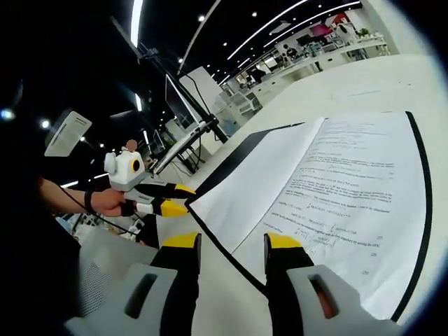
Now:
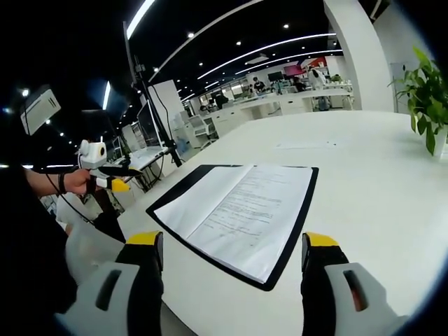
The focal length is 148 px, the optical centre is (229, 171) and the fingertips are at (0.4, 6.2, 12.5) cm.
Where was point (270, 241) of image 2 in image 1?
[400, 259]
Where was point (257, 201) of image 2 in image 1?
[355, 169]
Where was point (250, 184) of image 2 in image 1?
[332, 142]
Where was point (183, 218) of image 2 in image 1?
[229, 214]
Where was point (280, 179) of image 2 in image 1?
[374, 130]
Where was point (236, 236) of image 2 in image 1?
[332, 249]
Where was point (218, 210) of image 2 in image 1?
[287, 194]
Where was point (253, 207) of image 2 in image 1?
[352, 182]
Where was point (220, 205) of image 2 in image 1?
[290, 184]
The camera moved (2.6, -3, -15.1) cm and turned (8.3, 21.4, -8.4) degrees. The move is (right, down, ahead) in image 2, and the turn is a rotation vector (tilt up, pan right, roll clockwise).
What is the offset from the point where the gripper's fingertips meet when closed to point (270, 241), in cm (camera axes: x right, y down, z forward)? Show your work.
In image 1: (400, 259)
Lens distortion: too large to triangulate
Estimated depth ≈ 21.3 cm
Right of the camera ≈ 6.5 cm
Down from the camera ≈ 11.3 cm
From the fingertips = (right, down, depth) − fingertips = (6.5, 11.3, 21.3) − (0.4, 6.2, 12.5) = (6.1, 5.1, 8.8) cm
Would the fingertips close on that exact spot? no
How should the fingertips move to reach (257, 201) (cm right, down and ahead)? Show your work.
In image 1: (355, 169)
Lens distortion: too large to triangulate
Estimated depth ≈ 31.7 cm
Right of the camera ≈ 6.2 cm
Down from the camera ≈ 6.6 cm
From the fingertips = (right, down, depth) − fingertips = (6.2, 6.6, 31.7) − (0.4, 6.2, 12.5) = (5.8, 0.4, 19.2) cm
Would the fingertips close on that exact spot? no
